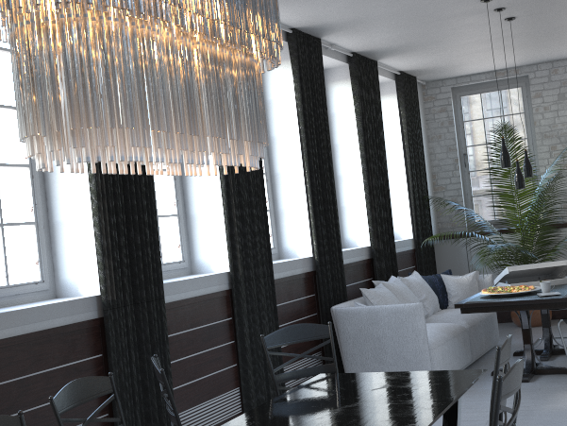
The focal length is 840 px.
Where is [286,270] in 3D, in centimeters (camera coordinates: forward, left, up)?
(717, -2, -49)

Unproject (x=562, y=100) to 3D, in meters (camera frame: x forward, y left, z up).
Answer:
(10.95, -3.64, 1.46)

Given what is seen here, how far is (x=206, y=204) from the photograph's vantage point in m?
6.39

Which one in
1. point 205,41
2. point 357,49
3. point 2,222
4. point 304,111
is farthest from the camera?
point 357,49

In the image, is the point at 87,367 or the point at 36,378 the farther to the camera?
the point at 87,367

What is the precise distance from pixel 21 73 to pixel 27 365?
2.68m

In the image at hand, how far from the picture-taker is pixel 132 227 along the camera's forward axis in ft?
16.9

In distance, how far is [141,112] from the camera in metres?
2.12

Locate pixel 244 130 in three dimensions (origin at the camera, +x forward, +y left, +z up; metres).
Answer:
(2.62, 0.12, 0.26)

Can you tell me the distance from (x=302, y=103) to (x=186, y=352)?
9.54ft

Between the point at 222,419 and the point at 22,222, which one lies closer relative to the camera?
the point at 22,222

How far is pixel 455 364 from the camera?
744 centimetres

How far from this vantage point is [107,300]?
15.9ft

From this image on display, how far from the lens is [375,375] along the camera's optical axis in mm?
4221

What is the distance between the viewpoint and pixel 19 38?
202 centimetres

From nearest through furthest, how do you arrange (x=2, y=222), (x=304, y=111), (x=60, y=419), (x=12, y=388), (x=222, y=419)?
(x=60, y=419)
(x=12, y=388)
(x=2, y=222)
(x=222, y=419)
(x=304, y=111)

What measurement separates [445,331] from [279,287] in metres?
1.63

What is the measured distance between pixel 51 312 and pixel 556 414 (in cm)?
353

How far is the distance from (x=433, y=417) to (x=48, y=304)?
2284 mm

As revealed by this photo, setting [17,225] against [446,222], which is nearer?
[17,225]

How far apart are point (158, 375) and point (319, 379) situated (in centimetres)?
93

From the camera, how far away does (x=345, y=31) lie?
26.3ft

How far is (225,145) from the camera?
2.53 m
